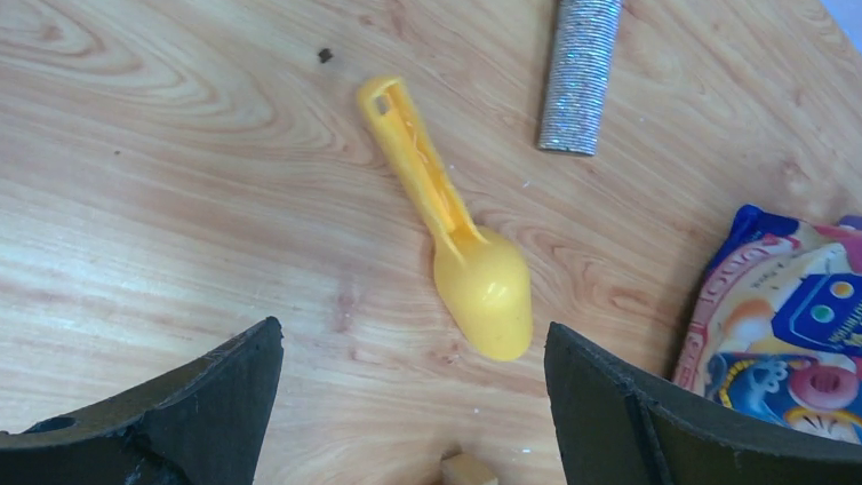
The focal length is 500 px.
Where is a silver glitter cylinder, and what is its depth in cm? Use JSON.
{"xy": [567, 85], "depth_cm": 32.6}
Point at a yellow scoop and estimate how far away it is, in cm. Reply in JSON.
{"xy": [480, 264], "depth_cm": 30.1}
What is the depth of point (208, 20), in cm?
25.2
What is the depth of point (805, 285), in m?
0.360
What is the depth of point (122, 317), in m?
0.260
